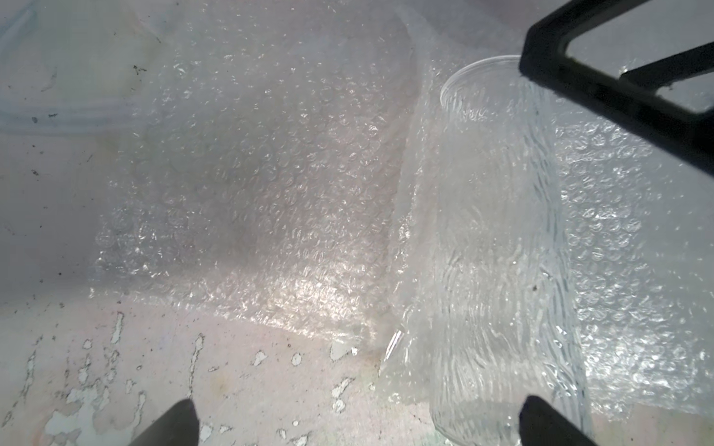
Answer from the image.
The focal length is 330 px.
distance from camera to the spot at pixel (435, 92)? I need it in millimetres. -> 251 millimetres.
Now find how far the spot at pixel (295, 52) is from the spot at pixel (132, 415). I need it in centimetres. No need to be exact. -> 23 centimetres.
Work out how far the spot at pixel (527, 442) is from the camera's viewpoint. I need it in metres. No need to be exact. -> 0.09 metres.
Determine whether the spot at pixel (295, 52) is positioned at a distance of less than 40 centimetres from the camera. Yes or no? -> Yes.
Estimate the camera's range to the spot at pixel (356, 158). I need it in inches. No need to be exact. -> 9 inches.
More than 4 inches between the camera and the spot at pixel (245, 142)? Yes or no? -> Yes.
